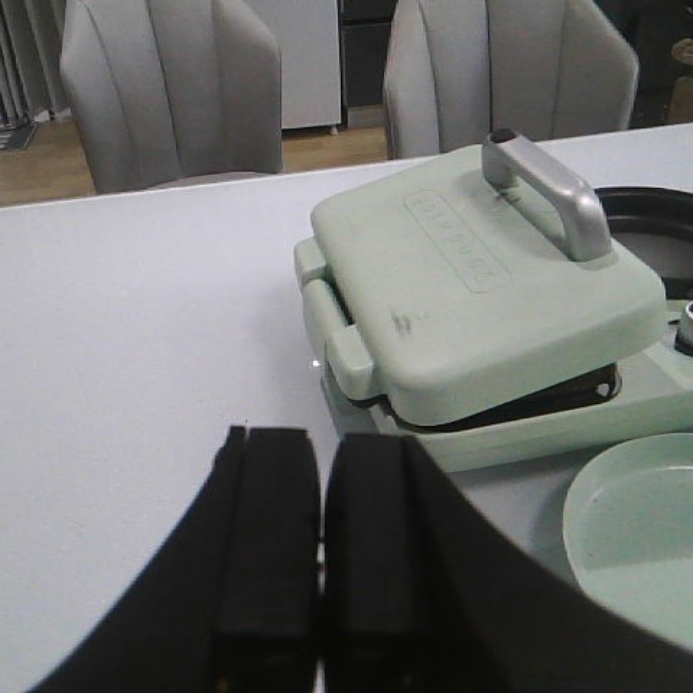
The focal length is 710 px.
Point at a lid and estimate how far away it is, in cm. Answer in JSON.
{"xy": [449, 303], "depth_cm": 41.8}
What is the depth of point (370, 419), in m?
0.478
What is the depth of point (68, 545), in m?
0.418
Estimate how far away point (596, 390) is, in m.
0.417
